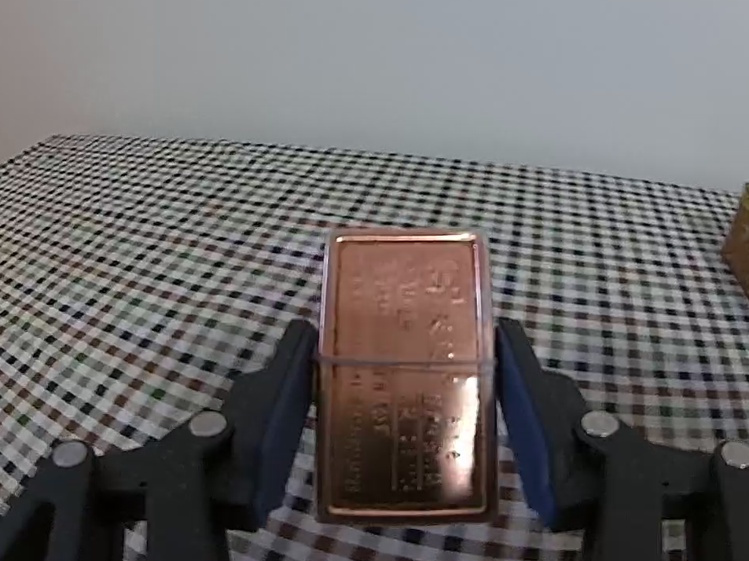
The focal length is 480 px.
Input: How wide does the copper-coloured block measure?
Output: About 0.041 m across.
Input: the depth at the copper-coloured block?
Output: 0.104 m.
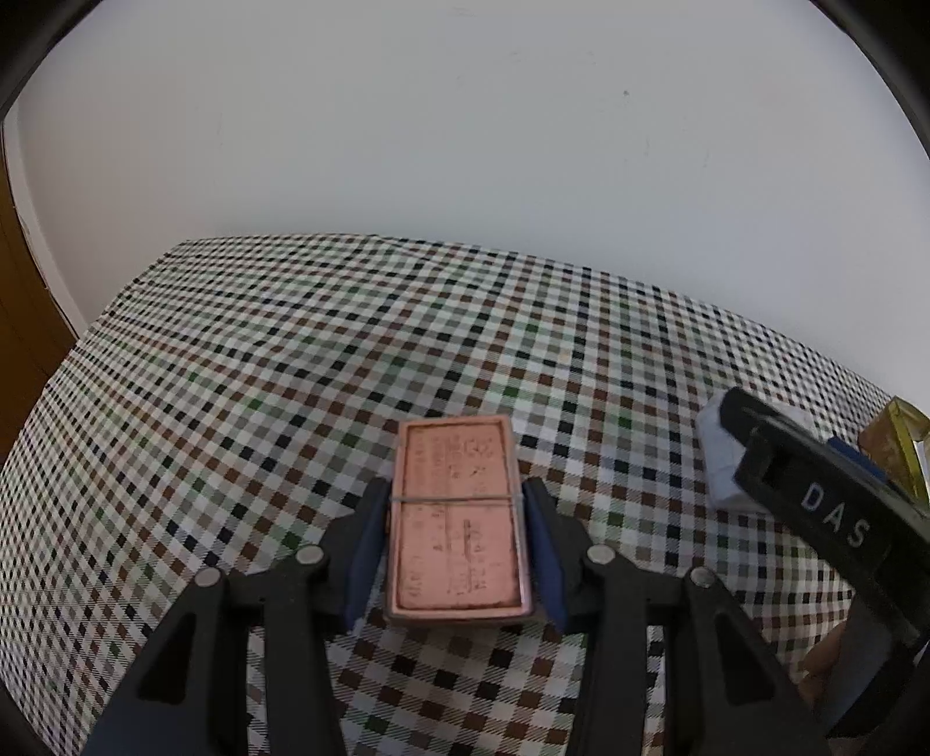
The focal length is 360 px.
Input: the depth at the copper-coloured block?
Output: 0.104 m.
